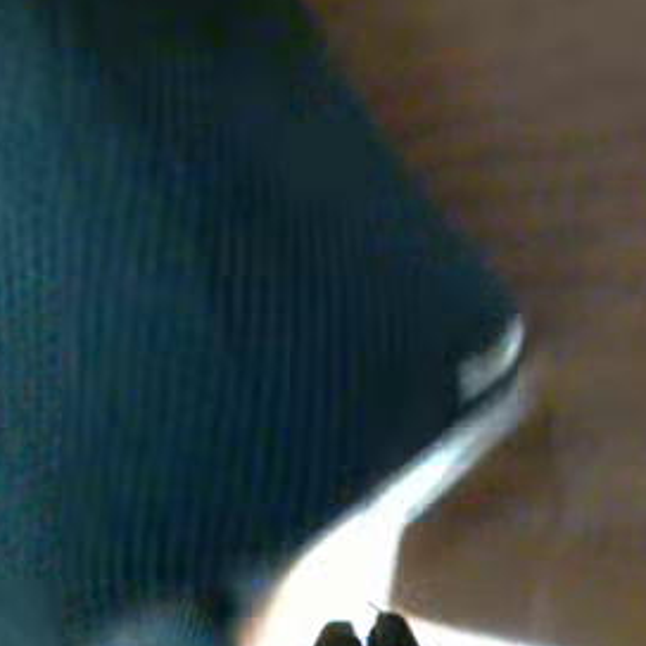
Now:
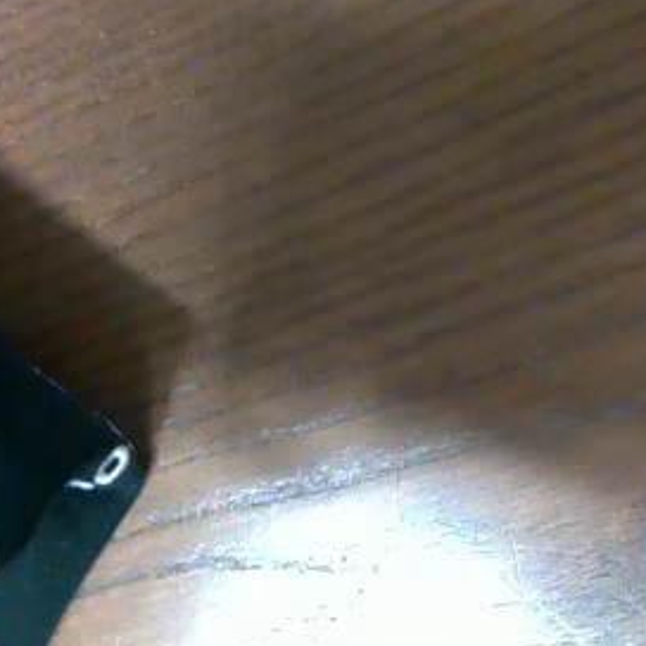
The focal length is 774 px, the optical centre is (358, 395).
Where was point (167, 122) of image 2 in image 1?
out of view
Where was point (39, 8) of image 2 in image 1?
out of view
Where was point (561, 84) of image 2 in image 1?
out of view
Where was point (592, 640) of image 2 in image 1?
out of view
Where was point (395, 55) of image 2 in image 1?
out of view
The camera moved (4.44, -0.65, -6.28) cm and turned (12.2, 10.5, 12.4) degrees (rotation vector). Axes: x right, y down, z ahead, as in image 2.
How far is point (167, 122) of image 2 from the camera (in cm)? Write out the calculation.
Match in image 1: out of view, so can't triangulate
Estimated depth ≈ 14.4 cm
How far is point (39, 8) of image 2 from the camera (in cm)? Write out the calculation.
Match in image 1: out of view, so can't triangulate
Estimated depth ≈ 14.6 cm
